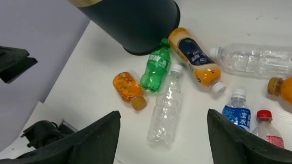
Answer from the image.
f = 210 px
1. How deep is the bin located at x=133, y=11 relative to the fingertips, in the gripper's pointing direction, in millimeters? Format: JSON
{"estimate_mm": 395}
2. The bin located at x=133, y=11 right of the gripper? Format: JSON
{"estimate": false}
